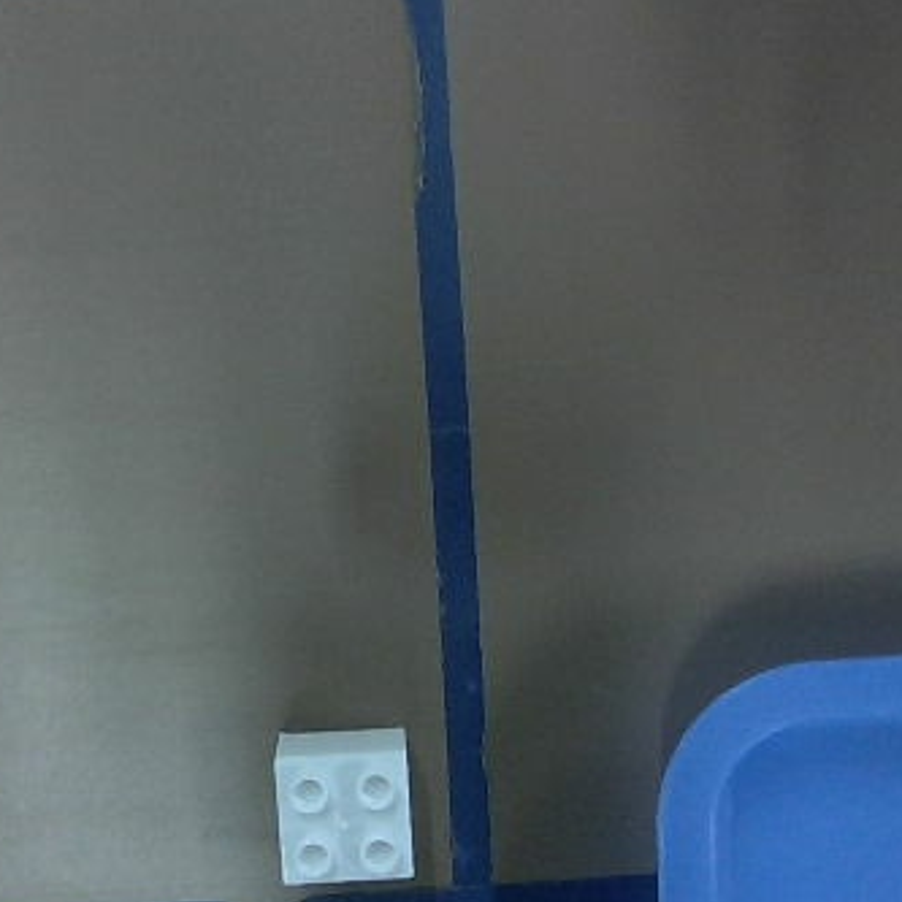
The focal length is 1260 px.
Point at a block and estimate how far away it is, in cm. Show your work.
Position in the image: (339, 778)
Endpoints: (339, 731), (348, 882)
Size in pixels = sqrt((348 - 339)^2 + (882 - 731)^2) = 151 px
Real size: about 3.6 cm
Depth = focal length * real size / size in pixels = 1260 * 3.6 / 151 = 30.0 cm
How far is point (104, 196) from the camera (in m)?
0.30
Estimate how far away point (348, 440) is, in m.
0.31
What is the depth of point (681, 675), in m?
0.32
